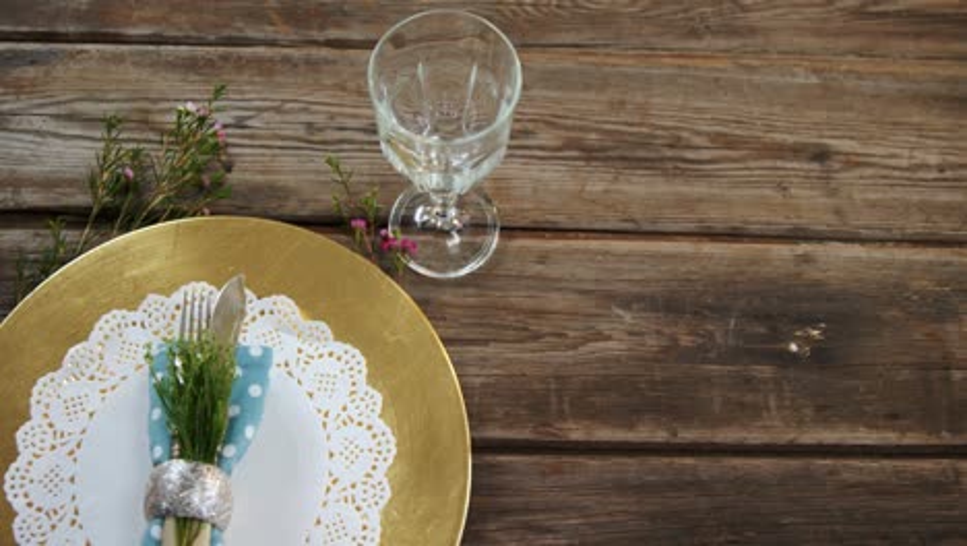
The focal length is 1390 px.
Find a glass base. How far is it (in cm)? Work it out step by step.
Position in the image: (447, 232)
Endpoints: (389, 220), (496, 240)
Size in the image = sqrt((496 - 389)**2 + (240 - 220)**2) = 109 px
Real size ~ 7.2 cm
Distance from the camera = focal length * real size / size in the image = 1390 * 7.2 / 109 = 91.8 cm
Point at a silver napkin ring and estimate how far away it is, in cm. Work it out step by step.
Position in the image: (189, 493)
Endpoints: (149, 487), (230, 499)
Size in the image = sqrt((230 - 149)**2 + (499 - 487)**2) = 82 px
Real size ~ 4.4 cm
Distance from the camera = focal length * real size / size in the image = 1390 * 4.4 / 82 = 74.6 cm
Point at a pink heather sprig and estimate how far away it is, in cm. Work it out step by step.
Position in the image: (143, 185)
Endpoints: (17, 278), (224, 127)
Size in the image = sqrt((224 - 17)**2 + (278 - 127)**2) = 256 px
Real size ~ 16.5 cm
Distance from the camera = focal length * real size / size in the image = 1390 * 16.5 / 256 = 89.6 cm
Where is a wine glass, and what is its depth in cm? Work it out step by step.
Position in the image: (445, 133)
Endpoints: (443, 11), (447, 278)
Size in the image = sqrt((447 - 443)**2 + (278 - 11)**2) = 267 px
Real size ~ 16.7 cm
Distance from the camera = focal length * real size / size in the image = 1390 * 16.7 / 267 = 86.9 cm
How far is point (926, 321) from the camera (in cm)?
90.8
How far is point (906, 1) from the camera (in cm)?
99.6
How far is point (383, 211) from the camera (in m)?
0.915
